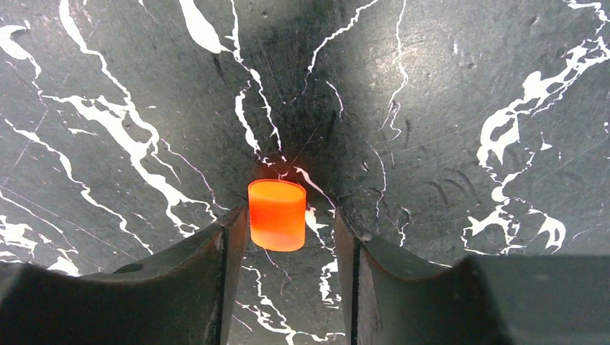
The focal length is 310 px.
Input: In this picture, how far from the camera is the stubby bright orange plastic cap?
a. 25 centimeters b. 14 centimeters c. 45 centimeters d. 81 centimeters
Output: b. 14 centimeters
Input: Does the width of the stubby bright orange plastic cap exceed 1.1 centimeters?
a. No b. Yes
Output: b. Yes
